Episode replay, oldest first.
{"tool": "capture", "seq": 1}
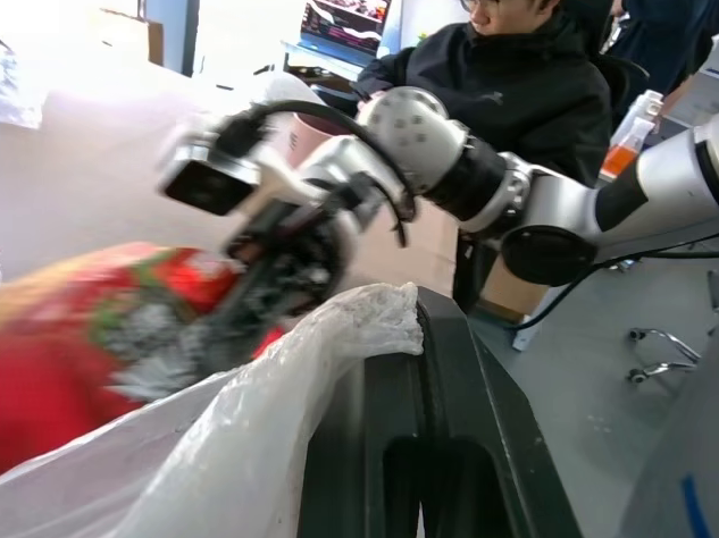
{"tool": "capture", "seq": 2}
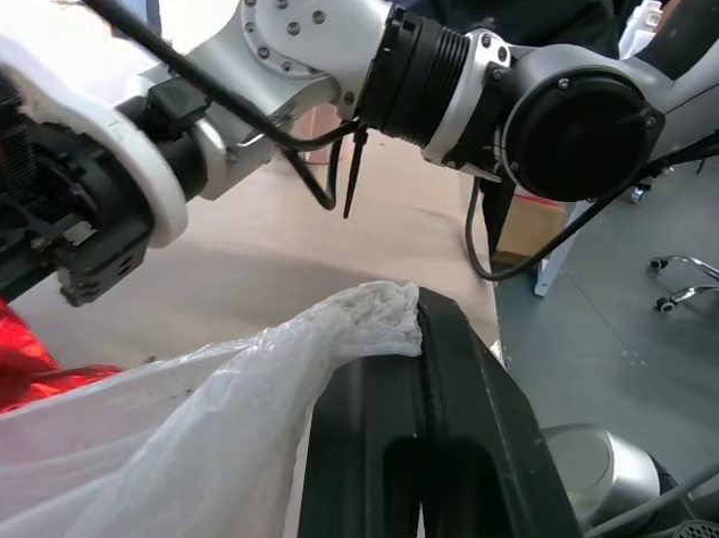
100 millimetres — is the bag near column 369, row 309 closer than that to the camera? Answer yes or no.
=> yes
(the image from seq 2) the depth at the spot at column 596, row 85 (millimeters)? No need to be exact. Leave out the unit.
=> 176
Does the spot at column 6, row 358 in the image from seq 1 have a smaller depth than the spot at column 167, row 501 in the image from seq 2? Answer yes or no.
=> no
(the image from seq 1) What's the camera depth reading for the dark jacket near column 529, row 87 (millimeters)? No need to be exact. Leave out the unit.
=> 910
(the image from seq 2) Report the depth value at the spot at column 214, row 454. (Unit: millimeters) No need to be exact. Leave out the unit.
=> 66
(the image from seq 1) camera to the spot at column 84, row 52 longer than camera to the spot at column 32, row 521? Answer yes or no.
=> yes
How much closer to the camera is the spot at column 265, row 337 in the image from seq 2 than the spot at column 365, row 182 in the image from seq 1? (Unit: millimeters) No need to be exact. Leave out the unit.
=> 192
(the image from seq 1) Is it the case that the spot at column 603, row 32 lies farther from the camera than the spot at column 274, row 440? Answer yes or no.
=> yes
